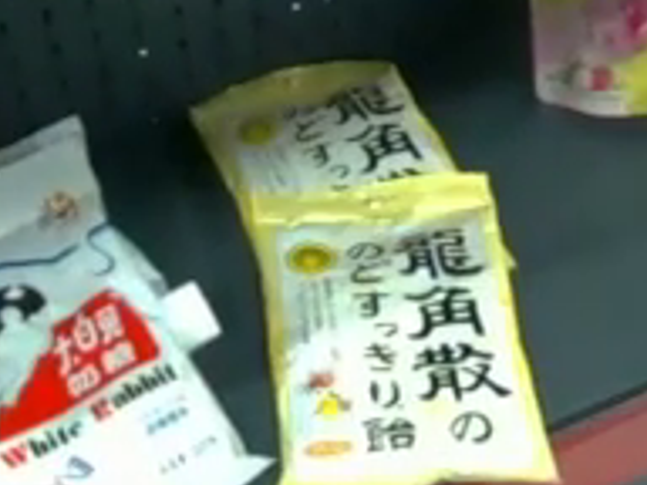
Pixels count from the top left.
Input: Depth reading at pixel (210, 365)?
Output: 55.5 cm
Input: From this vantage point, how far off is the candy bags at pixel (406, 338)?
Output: 54.5 cm
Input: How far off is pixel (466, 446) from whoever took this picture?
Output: 51.1 cm
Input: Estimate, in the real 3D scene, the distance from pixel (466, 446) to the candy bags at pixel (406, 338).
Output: 6.3 cm
